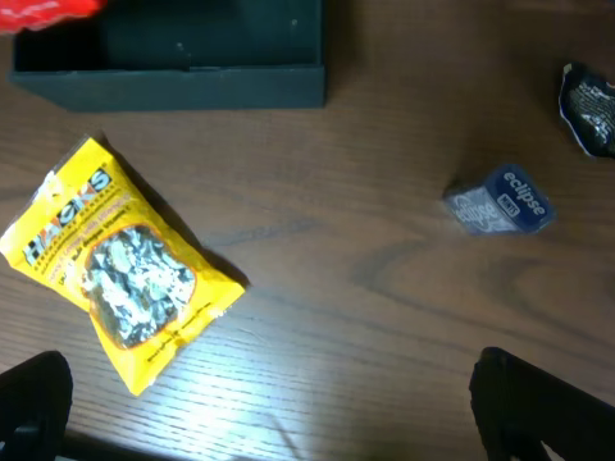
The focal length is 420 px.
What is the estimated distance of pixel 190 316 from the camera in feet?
0.977

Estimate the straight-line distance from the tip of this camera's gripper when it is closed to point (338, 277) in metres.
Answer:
0.221

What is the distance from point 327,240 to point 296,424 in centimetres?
14.0

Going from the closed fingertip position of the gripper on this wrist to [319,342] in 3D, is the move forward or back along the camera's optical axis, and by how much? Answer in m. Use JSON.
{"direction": "forward", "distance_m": 0.218}

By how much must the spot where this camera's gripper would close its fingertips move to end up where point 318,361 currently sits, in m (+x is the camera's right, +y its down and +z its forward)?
(0.017, 0.064, 0.218)

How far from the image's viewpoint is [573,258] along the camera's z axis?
31.1 cm

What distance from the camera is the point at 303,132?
31.6 cm

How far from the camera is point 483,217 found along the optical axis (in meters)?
0.268

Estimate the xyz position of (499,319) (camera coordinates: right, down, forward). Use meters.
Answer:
(0.136, 0.064, 0.311)

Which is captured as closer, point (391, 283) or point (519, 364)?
point (519, 364)

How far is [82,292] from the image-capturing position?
29.0 centimetres

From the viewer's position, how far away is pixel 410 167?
31.4 cm

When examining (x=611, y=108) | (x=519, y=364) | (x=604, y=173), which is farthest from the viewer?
(x=604, y=173)

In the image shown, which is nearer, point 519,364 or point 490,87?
point 519,364

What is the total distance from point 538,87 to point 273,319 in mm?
256

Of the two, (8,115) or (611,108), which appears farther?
(8,115)

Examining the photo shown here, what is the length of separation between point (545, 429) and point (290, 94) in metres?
0.245

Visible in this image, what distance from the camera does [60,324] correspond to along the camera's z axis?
1.040 ft

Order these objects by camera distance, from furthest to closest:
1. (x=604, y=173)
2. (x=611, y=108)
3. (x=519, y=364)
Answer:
(x=604, y=173), (x=611, y=108), (x=519, y=364)

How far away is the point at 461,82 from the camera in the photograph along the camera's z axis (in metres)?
0.314

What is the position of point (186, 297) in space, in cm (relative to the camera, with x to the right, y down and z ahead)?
(-8.8, 4.9, 29.4)

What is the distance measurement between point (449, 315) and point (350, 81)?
18.8 cm

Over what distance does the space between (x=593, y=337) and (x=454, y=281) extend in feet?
0.333

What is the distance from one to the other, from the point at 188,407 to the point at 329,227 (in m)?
0.177

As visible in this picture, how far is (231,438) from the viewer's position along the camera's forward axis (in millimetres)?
313

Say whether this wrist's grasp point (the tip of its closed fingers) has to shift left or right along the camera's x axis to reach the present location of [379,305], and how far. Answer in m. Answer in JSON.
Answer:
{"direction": "right", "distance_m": 0.062}

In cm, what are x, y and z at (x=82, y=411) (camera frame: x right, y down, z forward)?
(-18.0, 14.6, 31.6)
